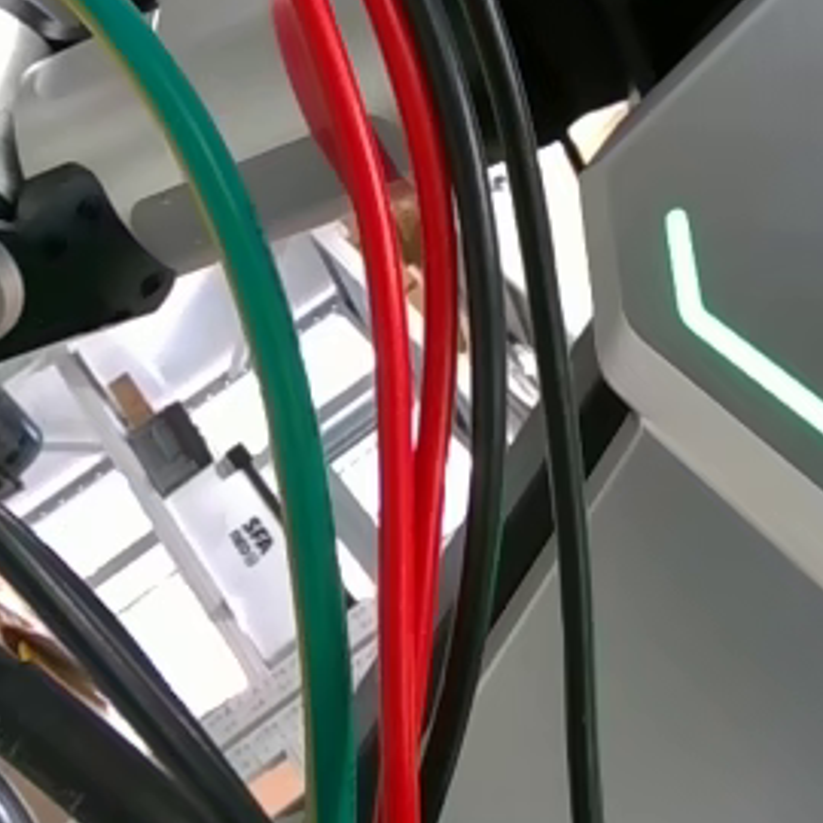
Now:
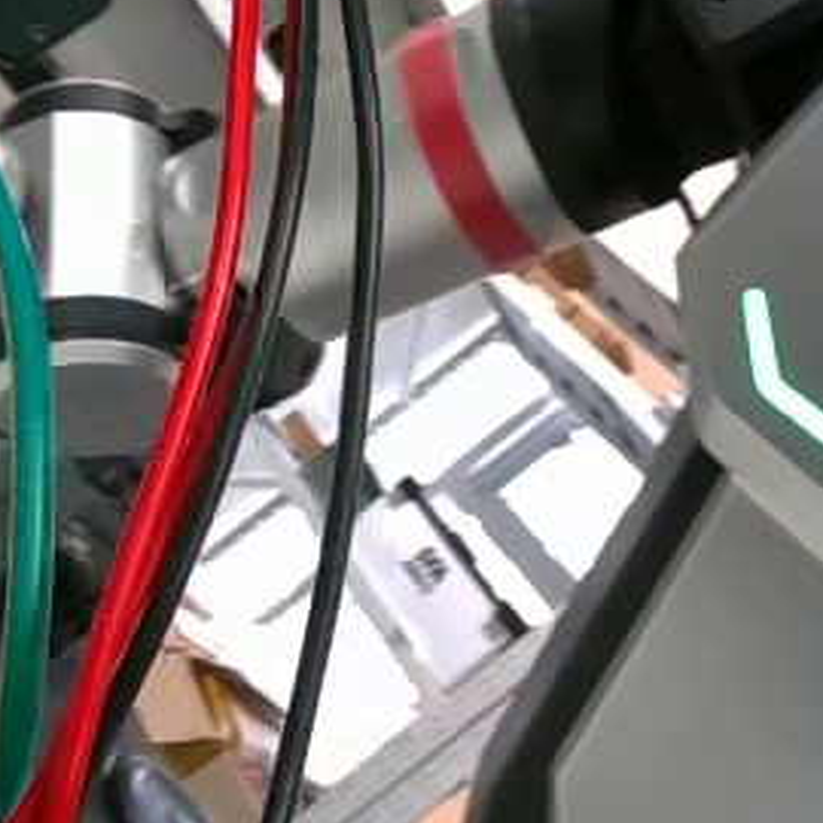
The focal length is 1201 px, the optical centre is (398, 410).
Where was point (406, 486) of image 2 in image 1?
[236, 455]
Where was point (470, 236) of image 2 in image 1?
[337, 166]
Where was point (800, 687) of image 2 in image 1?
[714, 652]
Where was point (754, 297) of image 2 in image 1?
[677, 218]
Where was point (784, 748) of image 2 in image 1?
[695, 720]
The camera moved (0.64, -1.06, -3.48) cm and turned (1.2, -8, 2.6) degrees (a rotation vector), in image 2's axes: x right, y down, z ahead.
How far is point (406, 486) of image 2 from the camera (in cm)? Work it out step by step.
Match in image 1: (236, 455)
Lens distortion: small
Without the rotation = (236, 455) rotated by (-1.2, 8, -2.6) degrees = (407, 483)
Parallax in y = 483 - 486 = -3 px, too small to triangulate
Estimated depth ≈ 459.7 cm
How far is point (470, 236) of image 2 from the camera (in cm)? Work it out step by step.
Match in image 1: (337, 166)
Lens distortion: small
Without the rotation = (337, 166) rotated by (-1.2, 8, -2.6) degrees = (494, 191)
Parallax in y = 191 - 236 = -45 px
Pixels from centre = 191 - 410 = -219 px
Depth = (focal length * move down - pixels from centre * move ahead) / parallax = (1201 * (-1.06) - (-219) * (-3.48)) / (-45) = (-1273.06 - 762.12) / (-45) = -2035.18 / (-45) = 45.2 cm
